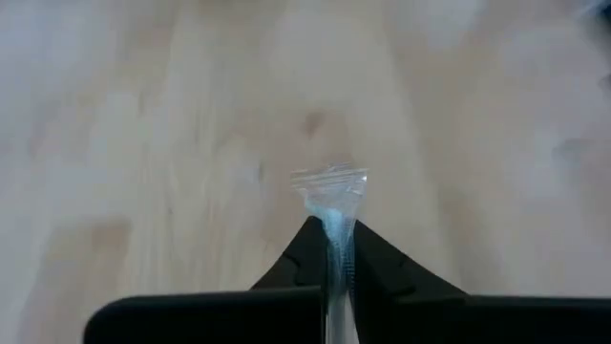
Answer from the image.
please estimate depth for the surface at (273, 28)
(in centimeters) A rough figure will do. 26 centimeters.
please estimate depth for the surface at (381, 14)
(in centimeters) A rough figure will do. 27 centimeters.
please estimate depth for the surface at (388, 21)
(in centimeters) A rough figure will do. 26 centimeters.
